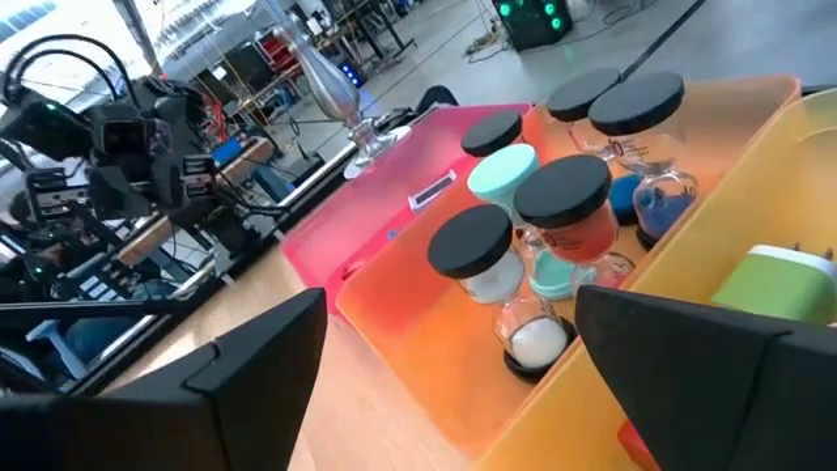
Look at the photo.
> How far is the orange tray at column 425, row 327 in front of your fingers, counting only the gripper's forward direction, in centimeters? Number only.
19.5
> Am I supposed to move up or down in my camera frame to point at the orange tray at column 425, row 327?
down
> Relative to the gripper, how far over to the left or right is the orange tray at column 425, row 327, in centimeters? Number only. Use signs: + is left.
0.4
